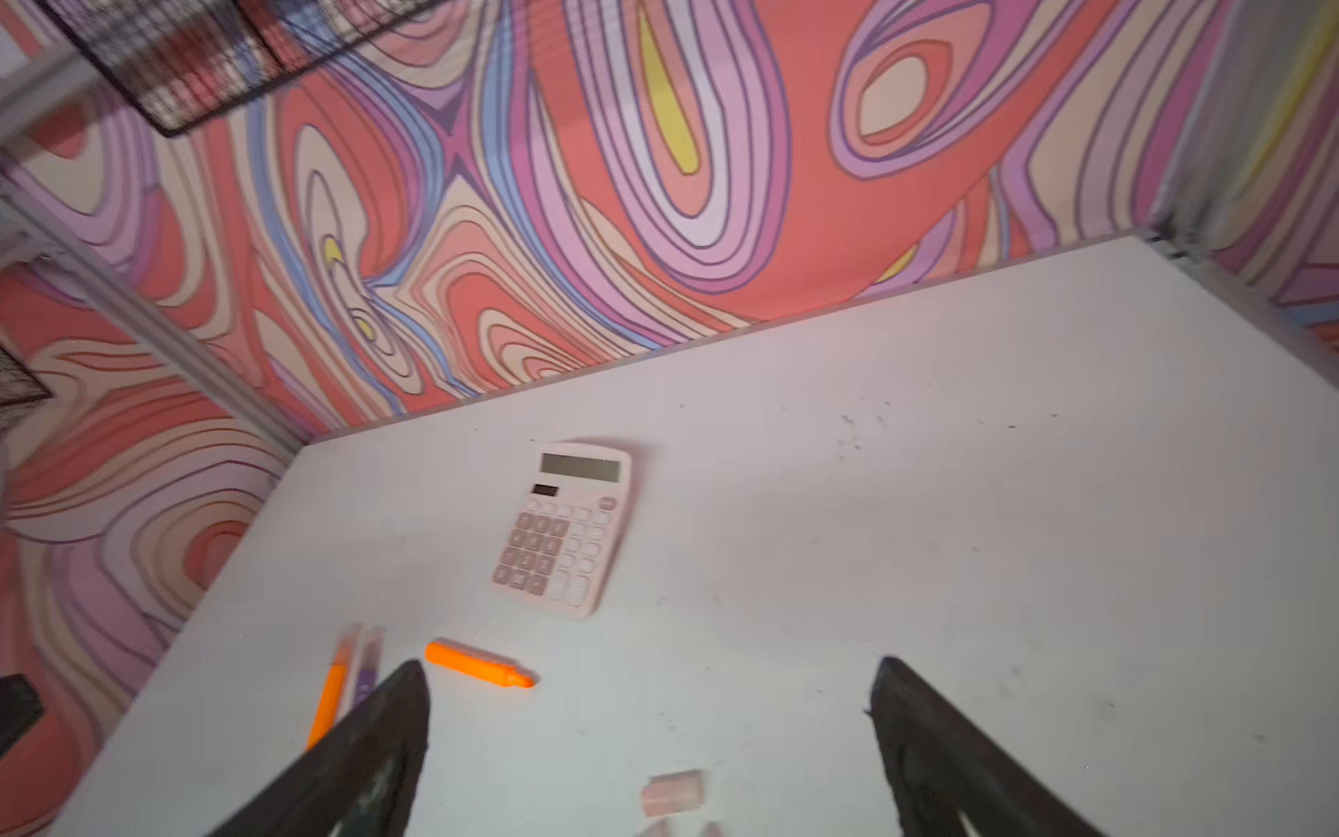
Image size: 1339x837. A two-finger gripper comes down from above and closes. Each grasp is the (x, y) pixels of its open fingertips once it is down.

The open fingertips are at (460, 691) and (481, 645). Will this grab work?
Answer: Yes

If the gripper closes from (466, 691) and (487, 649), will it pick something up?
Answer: Yes

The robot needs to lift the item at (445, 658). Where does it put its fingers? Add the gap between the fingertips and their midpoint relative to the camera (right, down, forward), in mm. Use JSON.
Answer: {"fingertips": [[468, 693], [488, 647]], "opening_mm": 35, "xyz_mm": [-140, 202, 400]}

